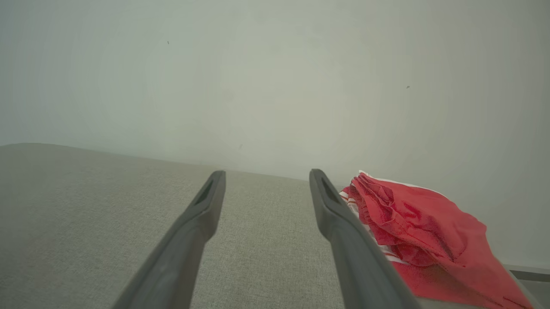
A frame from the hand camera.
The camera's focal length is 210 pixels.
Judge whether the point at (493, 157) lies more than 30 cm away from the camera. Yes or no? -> yes
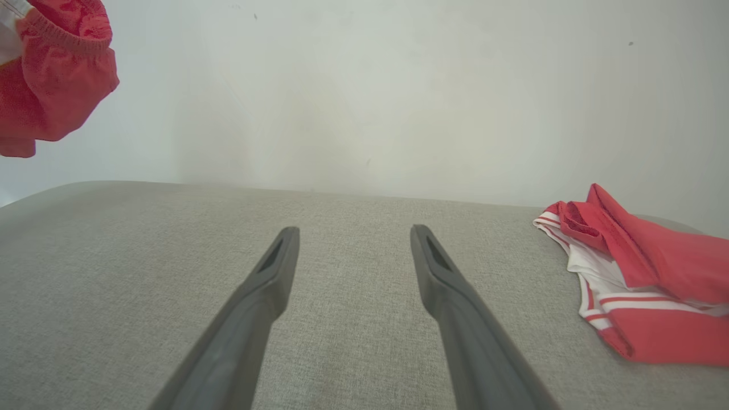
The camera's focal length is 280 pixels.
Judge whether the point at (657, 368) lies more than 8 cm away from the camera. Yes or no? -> yes
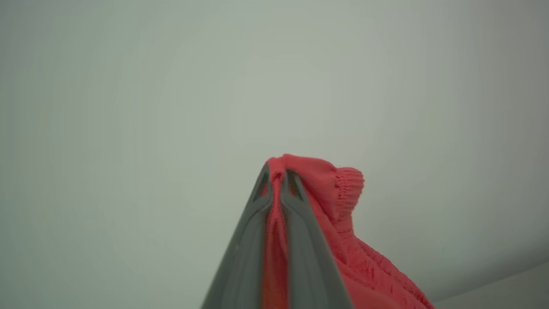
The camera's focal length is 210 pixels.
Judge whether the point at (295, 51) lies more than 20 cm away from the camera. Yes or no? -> yes
